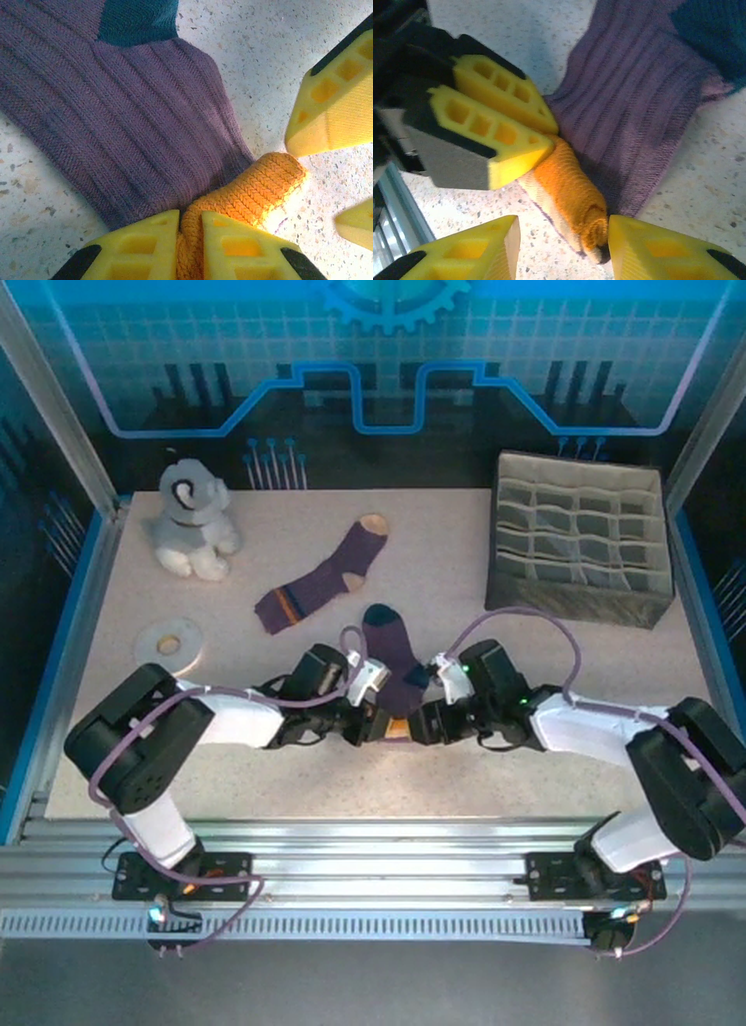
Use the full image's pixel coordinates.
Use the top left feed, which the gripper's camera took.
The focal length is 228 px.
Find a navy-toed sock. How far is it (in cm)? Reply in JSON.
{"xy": [128, 117], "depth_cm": 9.5}
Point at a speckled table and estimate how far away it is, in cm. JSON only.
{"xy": [280, 52], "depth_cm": 17.2}
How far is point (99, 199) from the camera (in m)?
0.087
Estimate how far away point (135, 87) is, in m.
0.098
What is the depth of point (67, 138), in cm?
8.5
